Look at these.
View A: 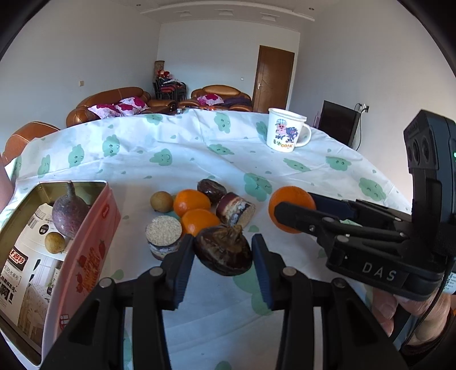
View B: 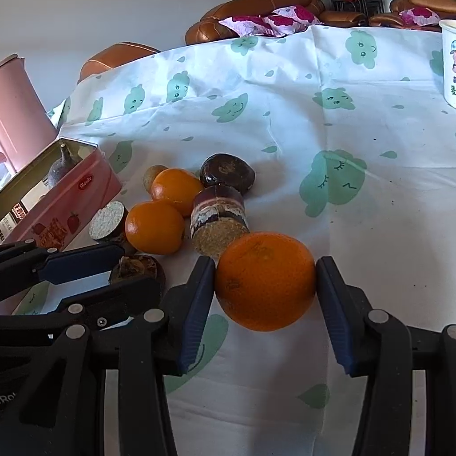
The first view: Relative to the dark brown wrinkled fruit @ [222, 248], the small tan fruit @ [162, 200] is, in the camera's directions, 7 centimeters to the left, 3 centimeters up and 9 centimeters forward.
